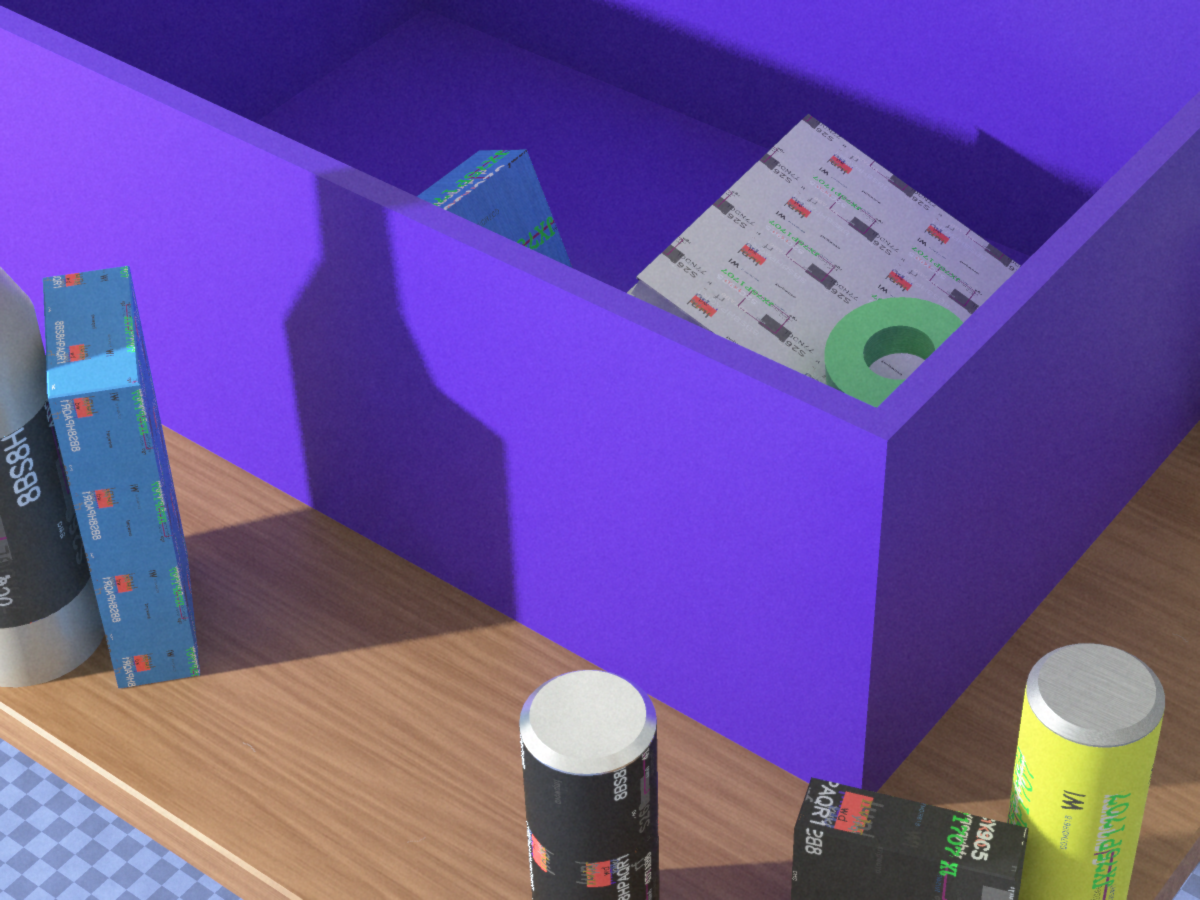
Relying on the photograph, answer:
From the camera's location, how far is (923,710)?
1057 mm

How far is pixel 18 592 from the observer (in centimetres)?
107.1

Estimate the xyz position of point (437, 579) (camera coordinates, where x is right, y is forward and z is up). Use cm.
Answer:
(-7.9, 115.6, -6.3)

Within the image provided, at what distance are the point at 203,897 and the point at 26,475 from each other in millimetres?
1176

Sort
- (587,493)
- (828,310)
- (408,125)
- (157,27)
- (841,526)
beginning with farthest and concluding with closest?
(408,125), (157,27), (828,310), (587,493), (841,526)

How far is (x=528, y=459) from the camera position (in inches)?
41.39

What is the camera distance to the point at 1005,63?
1.262 meters

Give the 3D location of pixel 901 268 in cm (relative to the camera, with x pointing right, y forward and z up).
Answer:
(15.0, 118.1, 9.0)

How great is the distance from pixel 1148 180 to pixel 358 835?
0.445m

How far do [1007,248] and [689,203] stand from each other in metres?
0.184

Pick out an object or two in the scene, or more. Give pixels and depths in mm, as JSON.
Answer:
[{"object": "can", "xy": [1084, 770], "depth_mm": 909}]

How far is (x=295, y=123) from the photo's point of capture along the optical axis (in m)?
1.443

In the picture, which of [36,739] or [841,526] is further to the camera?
[36,739]

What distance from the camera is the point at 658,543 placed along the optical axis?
1.025 m

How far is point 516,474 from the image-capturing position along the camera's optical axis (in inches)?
41.89

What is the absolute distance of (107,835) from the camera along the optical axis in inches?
86.40

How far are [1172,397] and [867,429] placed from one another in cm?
32.7

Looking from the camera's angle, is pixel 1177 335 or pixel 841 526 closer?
pixel 841 526
